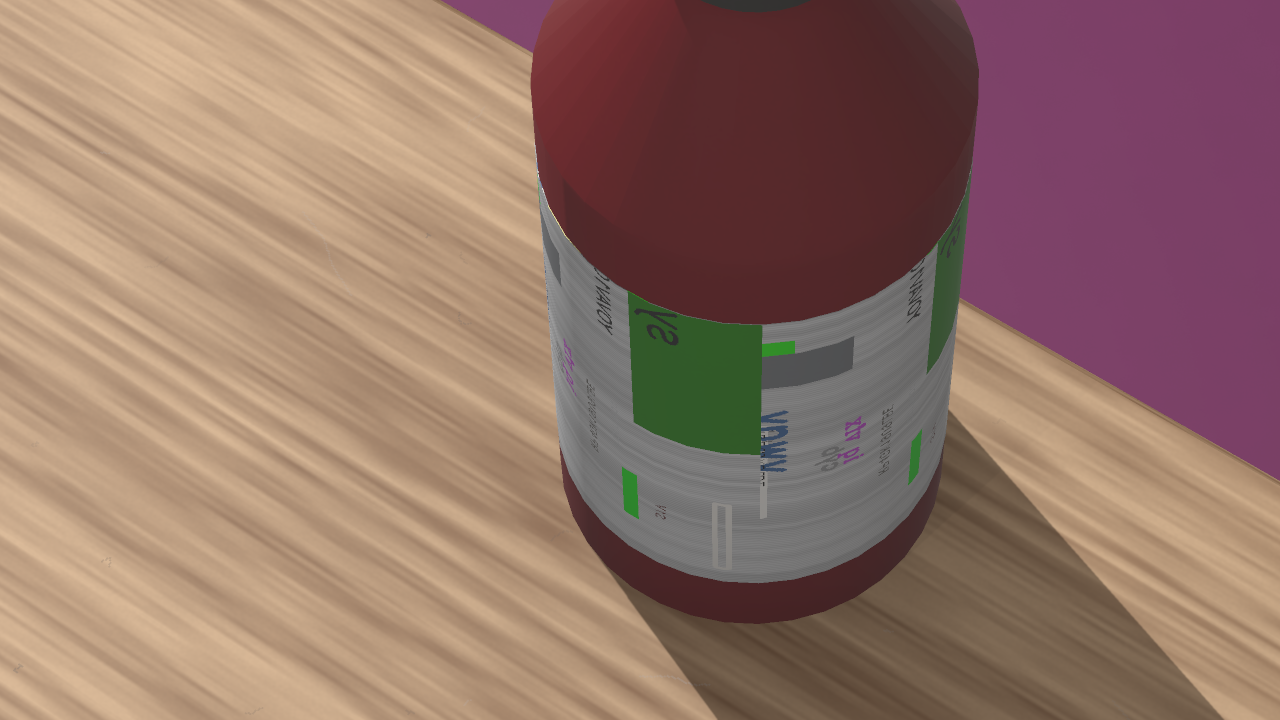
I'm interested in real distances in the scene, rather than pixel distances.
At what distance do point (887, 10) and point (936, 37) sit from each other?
0.55 inches

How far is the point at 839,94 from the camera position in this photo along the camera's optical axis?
519mm

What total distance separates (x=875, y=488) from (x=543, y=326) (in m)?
0.084

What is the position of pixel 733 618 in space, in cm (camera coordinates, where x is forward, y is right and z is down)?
(62.4, 1.6, 4.3)

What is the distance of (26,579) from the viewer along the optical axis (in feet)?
2.074

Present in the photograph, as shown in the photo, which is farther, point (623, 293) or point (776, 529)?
point (776, 529)

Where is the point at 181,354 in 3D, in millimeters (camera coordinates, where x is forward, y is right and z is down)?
(654, -81, -1)

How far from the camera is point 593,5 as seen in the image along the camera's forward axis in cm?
53.3

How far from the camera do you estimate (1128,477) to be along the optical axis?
0.638m

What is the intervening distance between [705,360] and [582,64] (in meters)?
0.050

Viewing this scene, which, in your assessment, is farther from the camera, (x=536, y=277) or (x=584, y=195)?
(x=536, y=277)

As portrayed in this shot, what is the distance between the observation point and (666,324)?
54.7 cm

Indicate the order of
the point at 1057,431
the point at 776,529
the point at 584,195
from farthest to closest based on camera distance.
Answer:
the point at 1057,431
the point at 776,529
the point at 584,195

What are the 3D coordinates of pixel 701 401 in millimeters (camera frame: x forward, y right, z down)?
(563, 9, 6)

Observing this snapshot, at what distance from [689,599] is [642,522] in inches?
0.87

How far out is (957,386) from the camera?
0.648 meters

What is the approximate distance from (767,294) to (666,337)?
0.022 meters

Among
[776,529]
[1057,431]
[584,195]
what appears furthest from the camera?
[1057,431]

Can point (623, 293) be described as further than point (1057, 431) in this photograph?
No

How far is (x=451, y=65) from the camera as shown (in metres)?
0.685

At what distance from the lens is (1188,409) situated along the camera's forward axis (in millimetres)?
1490

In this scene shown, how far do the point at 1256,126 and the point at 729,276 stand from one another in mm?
1061

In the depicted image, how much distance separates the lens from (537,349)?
0.653m
